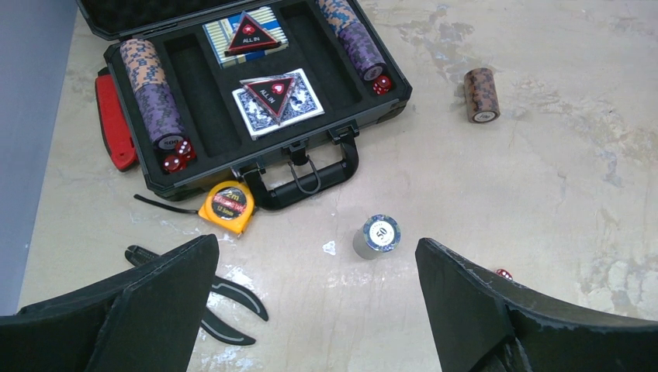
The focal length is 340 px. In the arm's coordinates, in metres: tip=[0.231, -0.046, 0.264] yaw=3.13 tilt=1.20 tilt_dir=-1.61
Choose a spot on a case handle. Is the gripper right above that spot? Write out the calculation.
Case handle: at (291, 193)
Spot straight below the gripper: (307, 285)
Offset right in the picture ≈ -0.023 m
Offset up in the picture ≈ 0.104 m
Picture right, in the arm's axes = (cos(yaw), sin(yaw)) = (cos(3.13), sin(3.13)) = (-1.000, 0.012)
Picture up, in the arm's axes = (-sin(yaw), cos(yaw)) = (-0.012, -1.000)
Move = offset right × picture right + offset up × picture up = -0.023 × (-1.000, 0.012) + 0.104 × (-0.012, -1.000) = (0.022, -0.104) m
Goal = tip + move = (0.231, -0.046) + (0.022, -0.104) = (0.253, -0.150) m
Length of the move = √(0.022² + (-0.104)²) = 0.106 m
Lined up (within 0.02 m)? 0.106 ≥ 0.02, so no
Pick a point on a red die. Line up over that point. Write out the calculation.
Red die: at (185, 153)
Spot straight below the gripper: (307, 285)
Offset right in the picture ≈ -0.143 m
Offset up in the picture ≈ 0.138 m
Picture right, in the arm's axes = (cos(yaw), sin(yaw)) = (cos(3.13), sin(3.13)) = (-1.000, 0.012)
Picture up, in the arm's axes = (-sin(yaw), cos(yaw)) = (-0.012, -1.000)
Move = offset right × picture right + offset up × picture up = -0.143 × (-1.000, 0.012) + 0.138 × (-0.012, -1.000) = (0.141, -0.140) m
Goal = tip + move = (0.231, -0.046) + (0.141, -0.140) = (0.372, -0.186) m
Length of the move = √(0.141² + (-0.140)²) = 0.199 m
Lined up to begin with (within 0.02 m)? 0.199 ≥ 0.02, so no
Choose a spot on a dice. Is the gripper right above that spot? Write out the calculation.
Dice: at (382, 84)
Spot straight below the gripper: (307, 285)
Offset right in the picture ≈ 0.088 m
Offset up in the picture ≈ 0.248 m
Picture right, in the arm's axes = (cos(yaw), sin(yaw)) = (cos(3.13), sin(3.13)) = (-1.000, 0.012)
Picture up, in the arm's axes = (-sin(yaw), cos(yaw)) = (-0.012, -1.000)
Move = offset right × picture right + offset up × picture up = 0.088 × (-1.000, 0.012) + 0.248 × (-0.012, -1.000) = (-0.091, -0.247) m
Goal = tip + move = (0.231, -0.046) + (-0.091, -0.247) = (0.140, -0.293) m
Length of the move = √((-0.091)² + (-0.247)²) = 0.263 m
Lined up (within 0.02 m)? 0.263 ≥ 0.02, so no
